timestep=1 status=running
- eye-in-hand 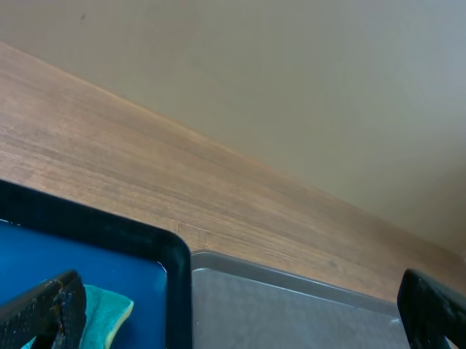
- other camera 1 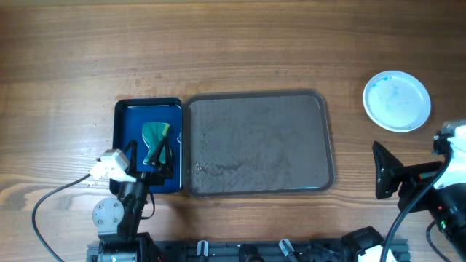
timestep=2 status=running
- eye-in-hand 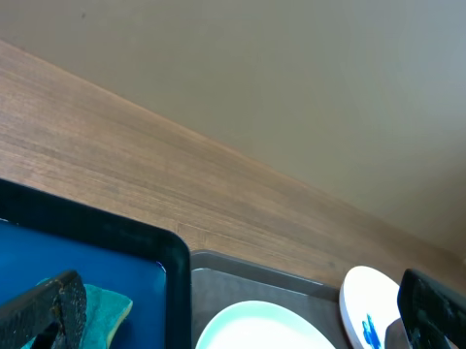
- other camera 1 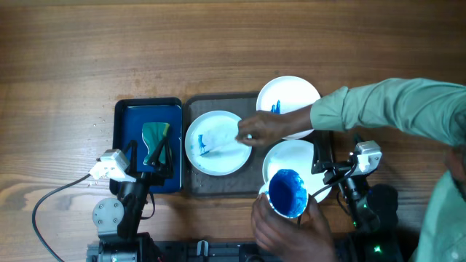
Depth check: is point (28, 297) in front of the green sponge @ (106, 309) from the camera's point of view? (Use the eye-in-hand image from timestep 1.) Yes
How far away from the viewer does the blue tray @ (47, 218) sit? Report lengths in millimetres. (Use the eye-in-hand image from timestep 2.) Somewhere near 270 mm.
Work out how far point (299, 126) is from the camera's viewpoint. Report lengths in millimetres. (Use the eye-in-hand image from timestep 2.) Around 645 mm.
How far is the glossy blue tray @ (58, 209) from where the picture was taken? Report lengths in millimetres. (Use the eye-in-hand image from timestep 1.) Around 267 mm.
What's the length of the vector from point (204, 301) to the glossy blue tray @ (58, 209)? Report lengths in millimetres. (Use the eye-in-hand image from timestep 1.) About 157 mm.
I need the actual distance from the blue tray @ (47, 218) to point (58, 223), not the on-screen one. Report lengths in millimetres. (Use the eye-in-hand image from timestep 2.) Roughly 10 mm.
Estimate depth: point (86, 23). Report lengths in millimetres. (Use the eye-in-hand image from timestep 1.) 504 mm.
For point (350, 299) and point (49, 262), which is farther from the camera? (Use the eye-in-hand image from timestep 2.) Probably point (350, 299).
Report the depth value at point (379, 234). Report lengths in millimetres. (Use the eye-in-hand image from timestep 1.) It's 726 mm away.
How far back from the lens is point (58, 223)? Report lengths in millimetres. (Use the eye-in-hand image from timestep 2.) Estimated at 274 mm.
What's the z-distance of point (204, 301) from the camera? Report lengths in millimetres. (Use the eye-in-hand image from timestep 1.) I'd say 307 mm.
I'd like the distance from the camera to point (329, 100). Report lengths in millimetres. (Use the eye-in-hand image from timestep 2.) About 619 mm from the camera.
